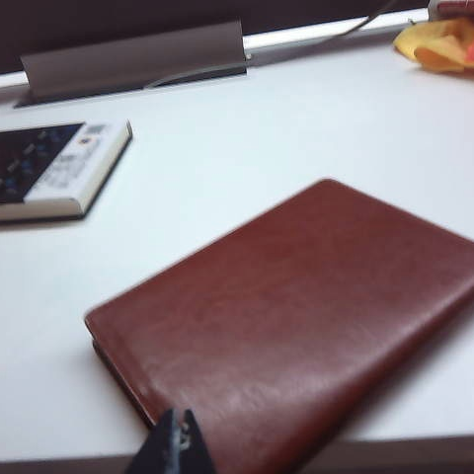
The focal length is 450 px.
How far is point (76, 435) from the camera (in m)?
0.24
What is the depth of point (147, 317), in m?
0.27
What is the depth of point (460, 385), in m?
0.23
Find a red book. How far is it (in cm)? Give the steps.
Position in the image: (300, 316)
Edge pixels: (144, 419), (463, 238)
Size in pixels = sqrt((463 - 144)**2 + (419 - 238)**2) = 367 px
Real size ~ 21.6 cm
Distance = focal length * real size / size in pixels = 450 * 21.6 / 367 = 26.5 cm
